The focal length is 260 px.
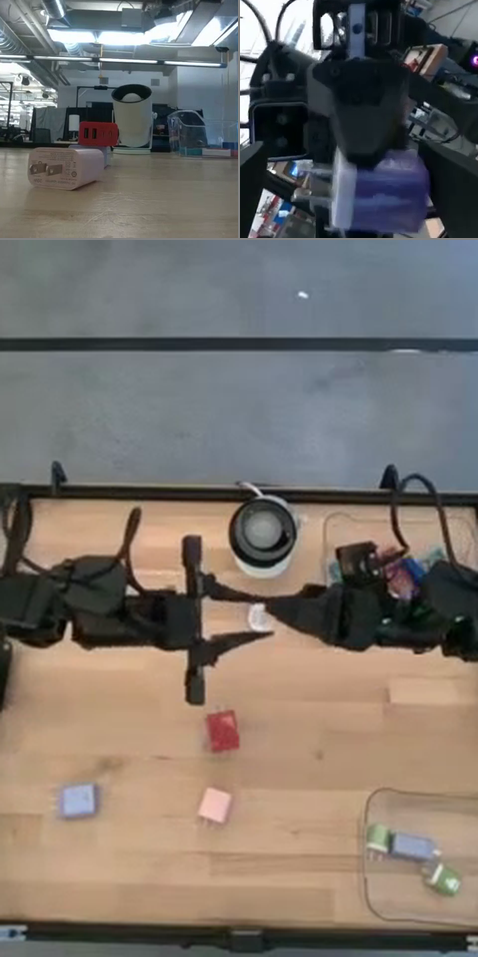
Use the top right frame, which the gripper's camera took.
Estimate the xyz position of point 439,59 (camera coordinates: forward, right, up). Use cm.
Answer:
(176.0, 51.7, 38.8)

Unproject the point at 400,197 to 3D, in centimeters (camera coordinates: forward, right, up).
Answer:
(9.9, 1.5, -2.9)

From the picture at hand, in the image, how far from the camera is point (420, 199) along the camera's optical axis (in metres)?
0.099

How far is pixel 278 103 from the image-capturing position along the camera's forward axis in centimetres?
18.6

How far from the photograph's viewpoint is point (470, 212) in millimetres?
82

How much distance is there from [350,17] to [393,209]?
0.377 feet

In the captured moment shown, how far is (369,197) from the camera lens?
3.89 inches

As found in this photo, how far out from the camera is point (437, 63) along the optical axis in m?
1.761

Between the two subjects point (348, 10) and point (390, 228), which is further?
point (348, 10)

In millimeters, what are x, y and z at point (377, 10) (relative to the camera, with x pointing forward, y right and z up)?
(171, 11, 71)

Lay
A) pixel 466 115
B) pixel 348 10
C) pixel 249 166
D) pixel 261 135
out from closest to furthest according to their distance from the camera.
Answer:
pixel 249 166, pixel 348 10, pixel 261 135, pixel 466 115

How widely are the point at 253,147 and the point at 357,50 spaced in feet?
0.309

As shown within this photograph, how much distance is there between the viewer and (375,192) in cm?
9.9

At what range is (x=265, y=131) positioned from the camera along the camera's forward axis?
18.9 centimetres

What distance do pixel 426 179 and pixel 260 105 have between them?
0.131 metres

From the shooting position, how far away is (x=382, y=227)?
0.102 metres

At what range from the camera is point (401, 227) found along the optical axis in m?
0.102

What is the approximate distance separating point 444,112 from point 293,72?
0.417m

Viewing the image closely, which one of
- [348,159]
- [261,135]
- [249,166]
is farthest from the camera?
[261,135]

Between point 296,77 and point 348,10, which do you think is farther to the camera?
point 296,77

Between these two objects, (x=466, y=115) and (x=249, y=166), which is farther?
(x=466, y=115)

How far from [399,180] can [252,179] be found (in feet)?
0.172
